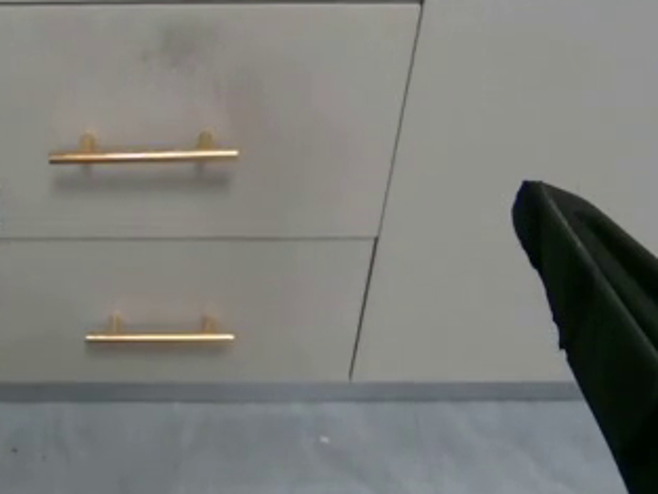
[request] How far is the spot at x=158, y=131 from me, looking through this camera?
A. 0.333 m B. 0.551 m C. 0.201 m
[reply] B
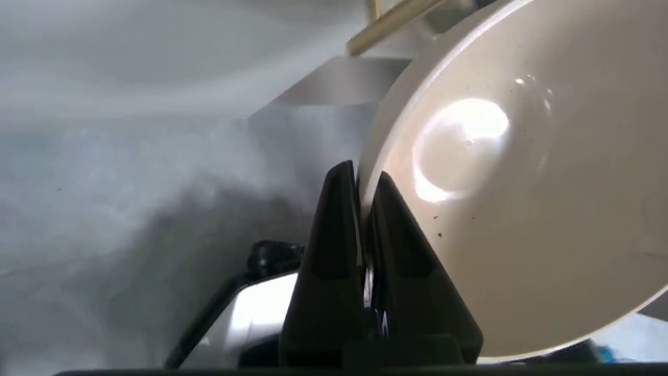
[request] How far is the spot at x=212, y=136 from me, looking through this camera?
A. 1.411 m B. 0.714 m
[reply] B
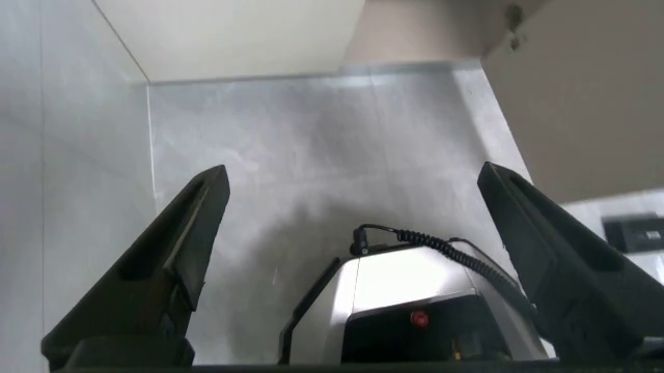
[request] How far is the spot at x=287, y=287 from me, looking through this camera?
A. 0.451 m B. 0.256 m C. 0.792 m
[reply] C
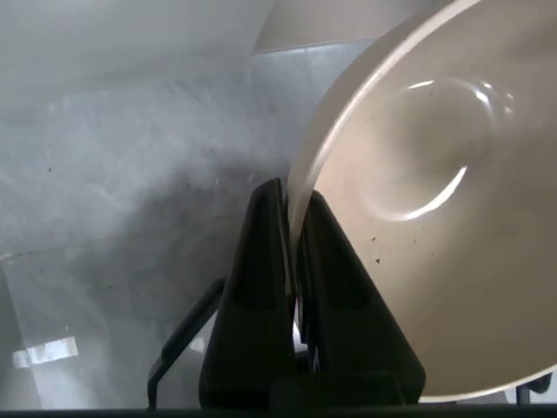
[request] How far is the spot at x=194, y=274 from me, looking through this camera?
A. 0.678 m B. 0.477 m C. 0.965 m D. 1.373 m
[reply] A
